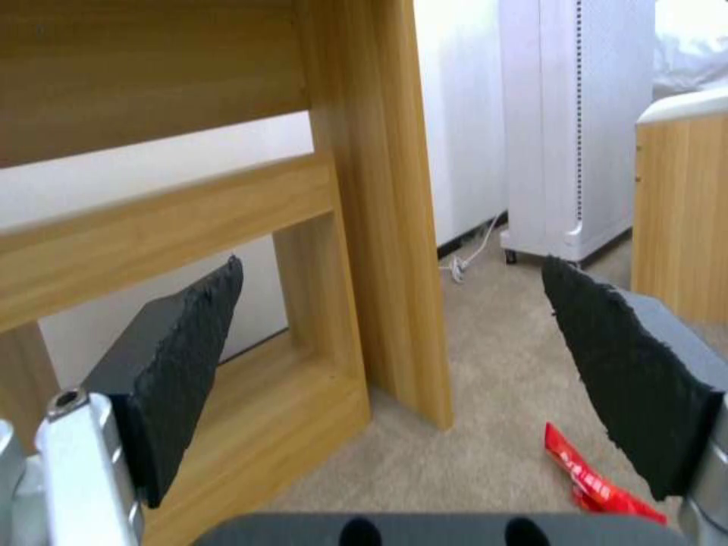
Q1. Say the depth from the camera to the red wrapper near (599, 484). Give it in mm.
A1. Around 562 millimeters.

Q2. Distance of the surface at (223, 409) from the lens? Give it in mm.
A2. Around 837 millimeters.

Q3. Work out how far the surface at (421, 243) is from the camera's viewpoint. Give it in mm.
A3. Around 707 millimeters.

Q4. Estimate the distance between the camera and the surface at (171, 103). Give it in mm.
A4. Around 721 millimeters.

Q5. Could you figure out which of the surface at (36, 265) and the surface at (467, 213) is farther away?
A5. The surface at (467, 213).

